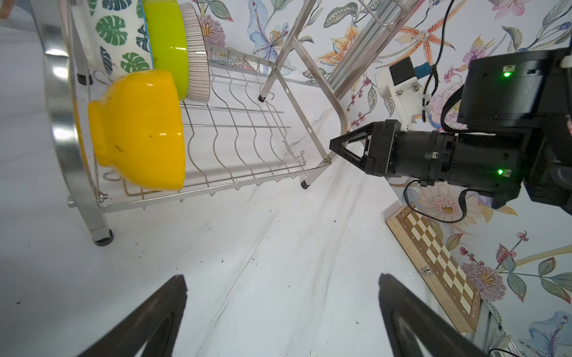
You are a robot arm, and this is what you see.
Q: Which way, left or right, should the robot turn its wrist to bring the lime green bowl at <164, 17> to the middle of the picture?
(a) left (b) right
A: a
Q: The green-leaf white bowl at <110, 21> sits toward which compass direction, east or west, if this photo was taken with the camera level and looking north?
(a) west (b) east
A: a
Q: If the arm reached for the image centre instead of the lime green bowl at <164, 17>, which way would it be off from the lime green bowl at <164, 17>, right or left?
(a) left (b) right
A: b
